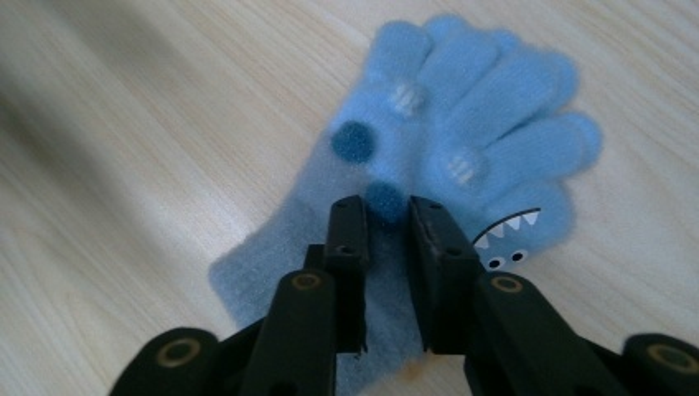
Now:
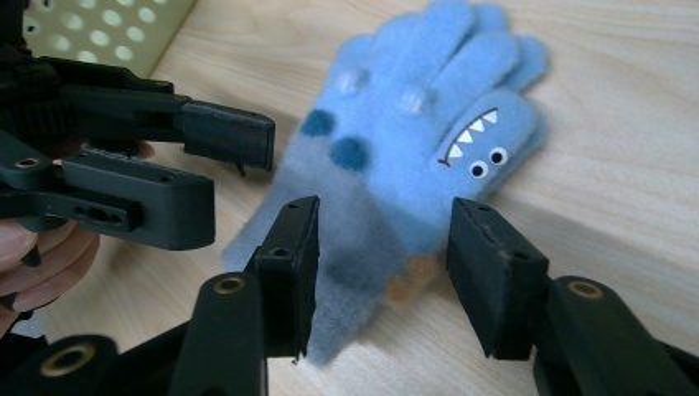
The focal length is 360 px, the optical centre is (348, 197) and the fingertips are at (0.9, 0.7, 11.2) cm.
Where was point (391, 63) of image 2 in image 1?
[454, 102]
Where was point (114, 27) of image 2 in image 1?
out of view
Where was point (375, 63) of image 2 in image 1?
[435, 87]
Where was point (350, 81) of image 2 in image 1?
[409, 102]
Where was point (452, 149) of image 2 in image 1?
[481, 238]
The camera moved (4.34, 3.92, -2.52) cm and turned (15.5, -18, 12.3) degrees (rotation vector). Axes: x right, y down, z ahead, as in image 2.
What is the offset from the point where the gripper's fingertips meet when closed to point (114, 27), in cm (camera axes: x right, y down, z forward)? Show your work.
Match in image 1: out of view, so can't triangulate
Estimated depth ~ 22.7 cm
Right of the camera ~ -15.0 cm
Down from the camera ~ -10.9 cm
Offset = (right, down, depth) - fingertips = (-15.0, -10.9, 22.7) - (0.9, 0.7, 11.2) = (-15.9, -11.6, 11.5) cm
Is that point where the fingertips would close? no
